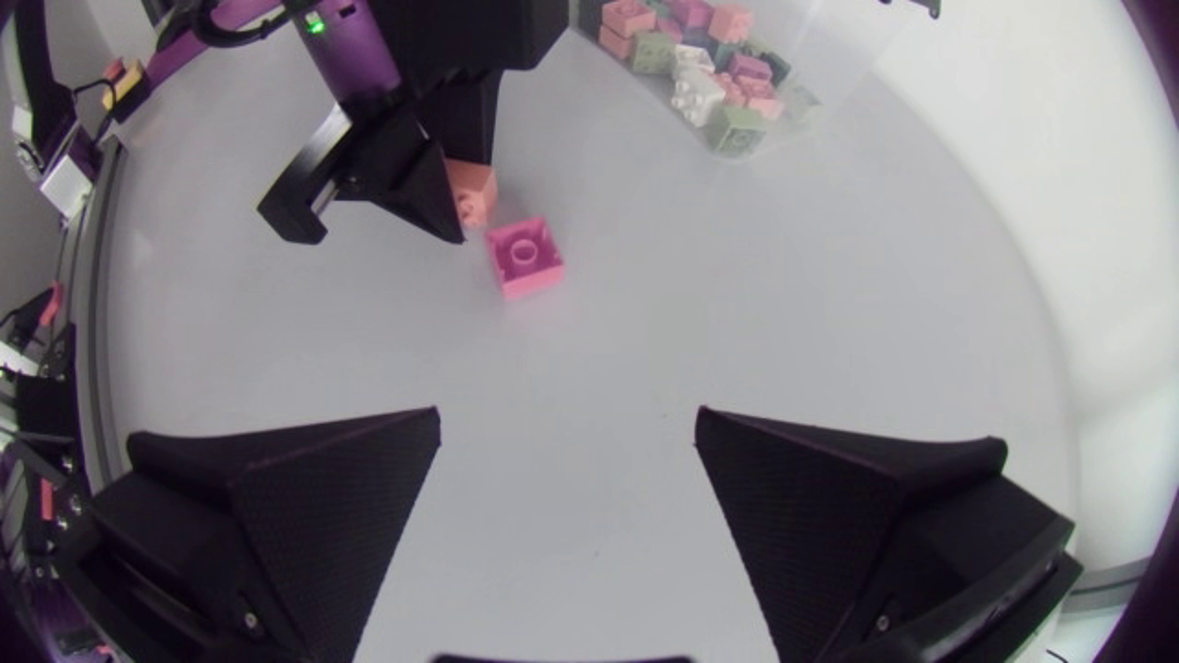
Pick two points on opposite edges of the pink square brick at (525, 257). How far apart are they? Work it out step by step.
Real size ≈ 3.1 cm
Edge pixels: (495, 267), (555, 248)
Apparent size = √((555 - 495)² + (267 - 248)²) = 63 px
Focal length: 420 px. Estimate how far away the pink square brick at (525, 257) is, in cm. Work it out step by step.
Depth = focal length · real size / apparent size = 420 · 3.1 / 63 = 20.7 cm
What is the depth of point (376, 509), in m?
0.08
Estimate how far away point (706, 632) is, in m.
0.15
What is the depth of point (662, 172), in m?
0.26
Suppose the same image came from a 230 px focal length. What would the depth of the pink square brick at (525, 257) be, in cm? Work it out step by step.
Depth = focal length · real size / apparent size = 230 · 3.1 / 63 = 11.3 cm
